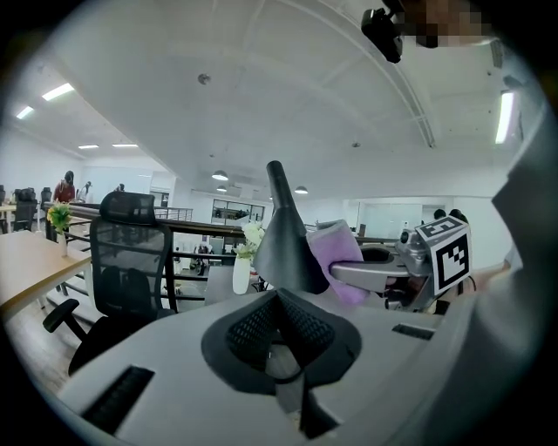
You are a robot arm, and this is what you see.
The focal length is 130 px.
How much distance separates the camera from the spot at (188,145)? 3.00 m.
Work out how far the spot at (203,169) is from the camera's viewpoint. 4.54 m.
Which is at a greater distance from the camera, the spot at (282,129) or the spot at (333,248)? The spot at (282,129).
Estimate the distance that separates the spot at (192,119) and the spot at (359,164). 4.78 m.
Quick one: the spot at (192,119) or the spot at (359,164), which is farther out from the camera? The spot at (359,164).
